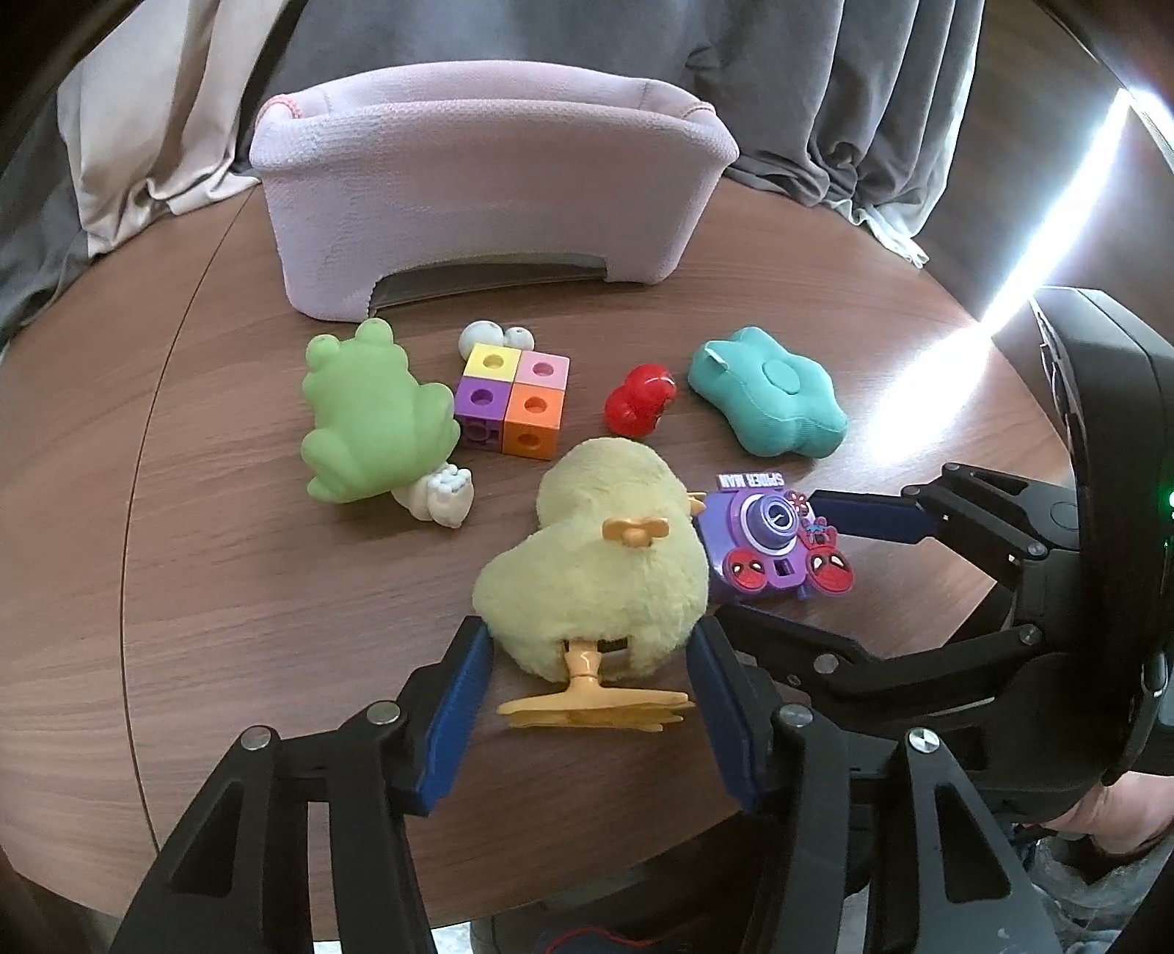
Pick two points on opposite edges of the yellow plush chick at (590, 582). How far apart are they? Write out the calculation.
Physical size ≈ 8.0 cm
Opposite edges: (584, 726), (597, 439)
Apparent size = √((597 − 584)² + (726 − 439)²) = 287 px
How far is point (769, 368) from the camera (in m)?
0.190
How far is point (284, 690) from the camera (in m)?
0.110
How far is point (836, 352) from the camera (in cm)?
26.5
